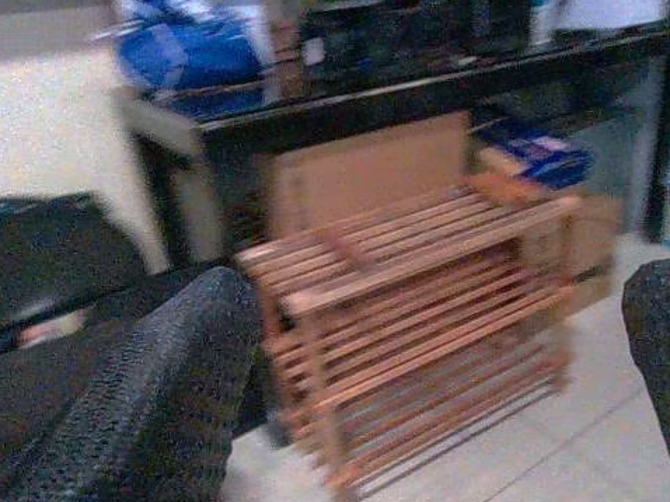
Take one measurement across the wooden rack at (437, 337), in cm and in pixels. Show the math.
Real size ≈ 56.0 cm
Endpoints: (278, 386), (566, 298)
Apparent size = √((566 - 278)² + (386 - 298)²) = 301 px
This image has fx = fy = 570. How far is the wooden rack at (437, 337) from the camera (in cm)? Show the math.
Distance = focal length · real size / apparent size = 570 · 56.0 / 301 = 106.0 cm
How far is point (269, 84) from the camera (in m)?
1.105
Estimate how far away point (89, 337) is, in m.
0.885
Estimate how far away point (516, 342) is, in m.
1.284
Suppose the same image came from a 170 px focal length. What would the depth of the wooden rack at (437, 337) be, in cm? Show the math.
Distance = focal length · real size / apparent size = 170 · 56.0 / 301 = 31.6 cm
